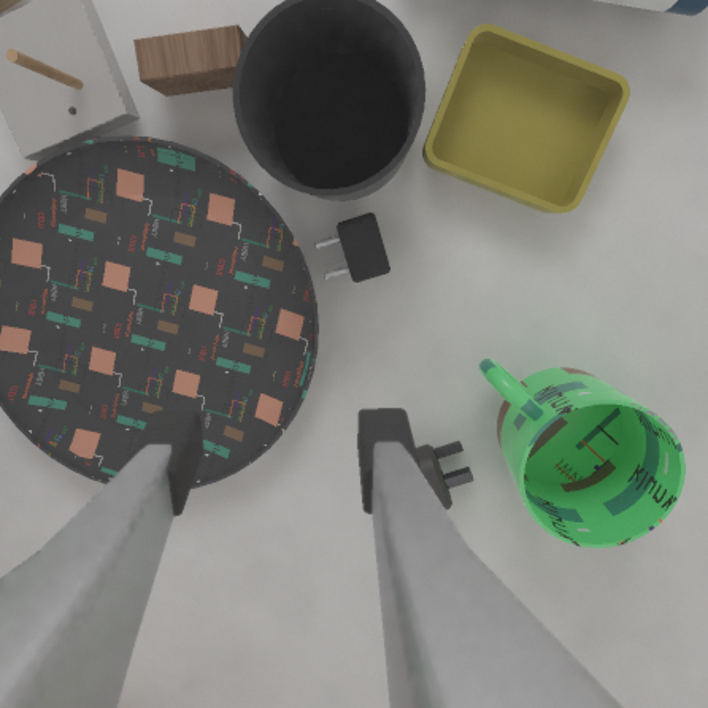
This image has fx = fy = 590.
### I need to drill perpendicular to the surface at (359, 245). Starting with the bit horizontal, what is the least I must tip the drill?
around 90 deg

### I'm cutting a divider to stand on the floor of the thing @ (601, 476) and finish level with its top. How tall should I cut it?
around 69 mm

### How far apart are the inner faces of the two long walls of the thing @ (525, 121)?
around 68 mm

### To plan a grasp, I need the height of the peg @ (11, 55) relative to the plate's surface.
around 63 mm

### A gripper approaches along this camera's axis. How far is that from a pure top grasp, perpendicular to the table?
around 13 deg

